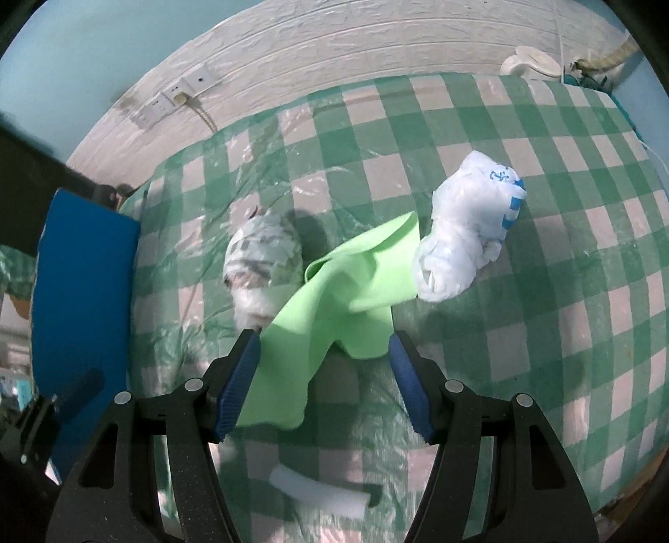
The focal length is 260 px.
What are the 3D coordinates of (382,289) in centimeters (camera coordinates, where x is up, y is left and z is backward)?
(-1.1, -3.7, -15.8)

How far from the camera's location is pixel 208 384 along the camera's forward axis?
0.07 meters

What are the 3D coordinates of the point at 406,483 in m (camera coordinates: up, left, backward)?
(-0.136, -0.053, -0.116)

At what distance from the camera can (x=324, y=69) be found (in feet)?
1.70

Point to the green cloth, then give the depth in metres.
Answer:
[334,301], 0.145 metres

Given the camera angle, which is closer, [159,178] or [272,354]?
[272,354]

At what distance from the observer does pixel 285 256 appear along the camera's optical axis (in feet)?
0.49

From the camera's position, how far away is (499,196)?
0.11 meters

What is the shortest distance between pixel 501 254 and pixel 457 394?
0.390 ft

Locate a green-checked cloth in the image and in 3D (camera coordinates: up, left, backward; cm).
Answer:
(543, 259), at (0.8, -15.2, -13.0)

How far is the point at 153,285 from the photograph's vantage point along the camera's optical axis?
0.21 meters

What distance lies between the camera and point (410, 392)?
0.08 metres

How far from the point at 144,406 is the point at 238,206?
176 mm

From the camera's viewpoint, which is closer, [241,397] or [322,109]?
[241,397]

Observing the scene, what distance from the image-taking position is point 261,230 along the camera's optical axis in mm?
146

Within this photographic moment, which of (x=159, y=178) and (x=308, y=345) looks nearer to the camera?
(x=308, y=345)

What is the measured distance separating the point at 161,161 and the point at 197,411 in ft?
3.40

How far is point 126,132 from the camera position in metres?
0.59

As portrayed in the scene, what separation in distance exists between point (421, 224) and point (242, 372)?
14.0 cm
